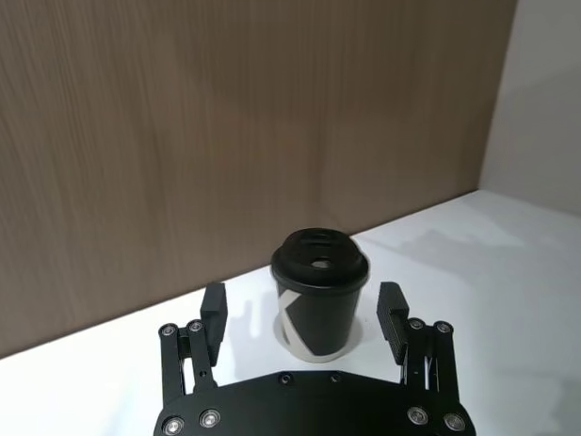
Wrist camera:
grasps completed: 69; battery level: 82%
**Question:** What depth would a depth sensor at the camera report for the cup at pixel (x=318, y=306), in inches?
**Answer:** Approximately 12.0 inches

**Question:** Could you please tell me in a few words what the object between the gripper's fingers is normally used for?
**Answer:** Holding drinks

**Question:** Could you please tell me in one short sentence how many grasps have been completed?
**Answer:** 69 grasps have been completed.

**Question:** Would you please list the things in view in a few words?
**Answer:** Lidded cup, black gripper, white surface, wood-grain panel

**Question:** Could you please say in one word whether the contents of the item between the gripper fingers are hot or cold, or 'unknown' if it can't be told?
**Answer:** Unknown

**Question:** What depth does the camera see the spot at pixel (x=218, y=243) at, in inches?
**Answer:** Approximately 17.7 inches

